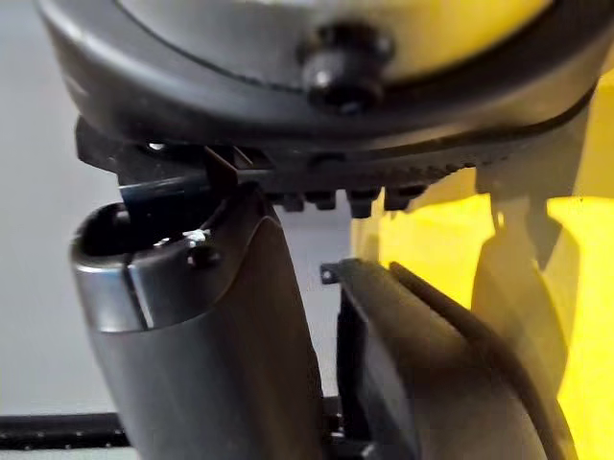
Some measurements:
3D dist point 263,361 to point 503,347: 74 millimetres
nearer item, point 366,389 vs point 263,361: point 263,361
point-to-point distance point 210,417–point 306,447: 35 millimetres
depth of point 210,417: 60 millimetres
